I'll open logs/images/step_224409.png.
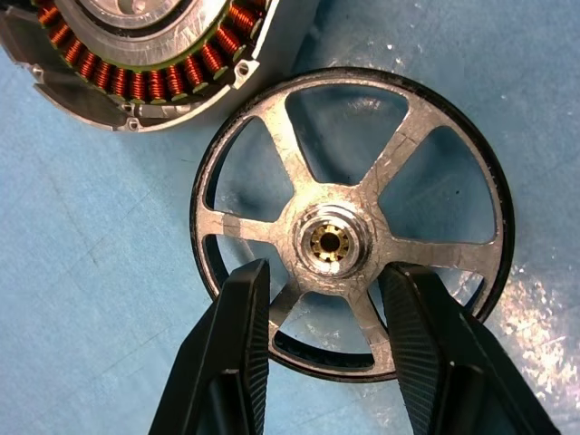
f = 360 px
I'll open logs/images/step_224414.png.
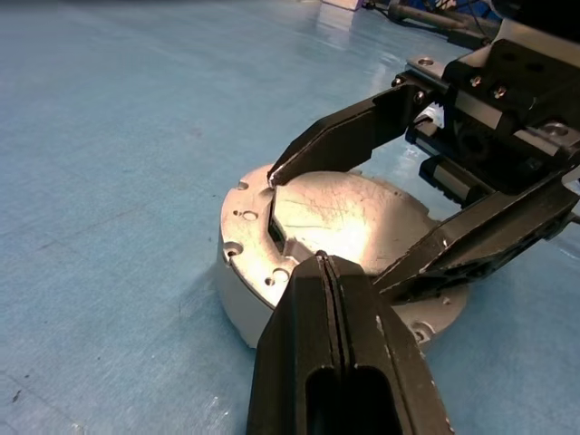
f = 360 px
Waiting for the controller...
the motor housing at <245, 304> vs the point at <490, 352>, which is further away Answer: point at <490, 352>
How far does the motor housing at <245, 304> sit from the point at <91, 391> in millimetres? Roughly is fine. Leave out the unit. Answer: 50
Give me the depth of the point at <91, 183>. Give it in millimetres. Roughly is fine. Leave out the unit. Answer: 173
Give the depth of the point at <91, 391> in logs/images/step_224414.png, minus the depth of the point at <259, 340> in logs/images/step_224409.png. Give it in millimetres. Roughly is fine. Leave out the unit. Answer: 23
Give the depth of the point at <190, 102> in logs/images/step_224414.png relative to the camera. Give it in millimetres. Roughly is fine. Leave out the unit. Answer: 268
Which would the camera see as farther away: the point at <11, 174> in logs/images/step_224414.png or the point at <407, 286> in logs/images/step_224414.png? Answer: point at <11, 174> in logs/images/step_224414.png
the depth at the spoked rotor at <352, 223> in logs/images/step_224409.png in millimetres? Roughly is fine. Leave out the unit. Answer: 98
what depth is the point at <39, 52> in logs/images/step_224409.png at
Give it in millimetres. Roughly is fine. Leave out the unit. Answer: 107
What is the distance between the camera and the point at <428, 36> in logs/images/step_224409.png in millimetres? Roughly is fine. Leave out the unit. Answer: 93
